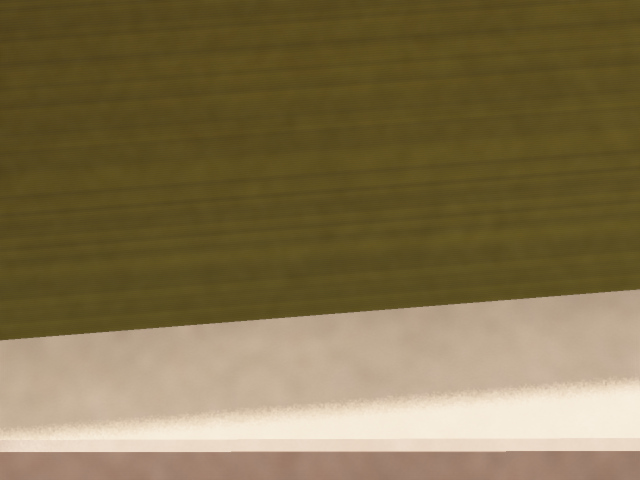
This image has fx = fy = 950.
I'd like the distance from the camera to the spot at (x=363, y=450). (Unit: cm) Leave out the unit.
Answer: 21.1
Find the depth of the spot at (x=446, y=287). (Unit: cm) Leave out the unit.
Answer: 27.0
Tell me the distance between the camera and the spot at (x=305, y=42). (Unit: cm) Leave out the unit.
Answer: 24.2
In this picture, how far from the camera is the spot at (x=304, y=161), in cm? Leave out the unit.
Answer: 25.4
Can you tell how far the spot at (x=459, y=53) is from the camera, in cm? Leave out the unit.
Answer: 24.5
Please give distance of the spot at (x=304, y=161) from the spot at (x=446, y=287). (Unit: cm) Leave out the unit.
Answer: 5.6
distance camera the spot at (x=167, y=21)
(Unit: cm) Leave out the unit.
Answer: 23.8
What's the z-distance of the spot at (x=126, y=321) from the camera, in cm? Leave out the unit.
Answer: 26.8
